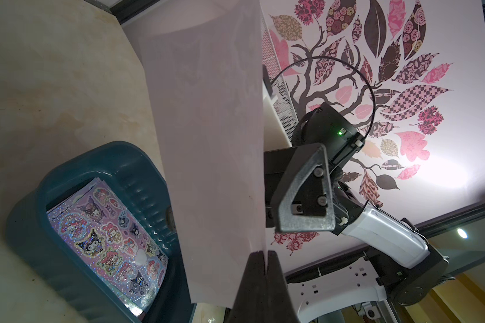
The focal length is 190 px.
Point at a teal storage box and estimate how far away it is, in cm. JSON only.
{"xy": [117, 162], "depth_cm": 31.1}
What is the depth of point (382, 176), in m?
0.71
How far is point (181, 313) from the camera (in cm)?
27.3
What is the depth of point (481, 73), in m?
0.61
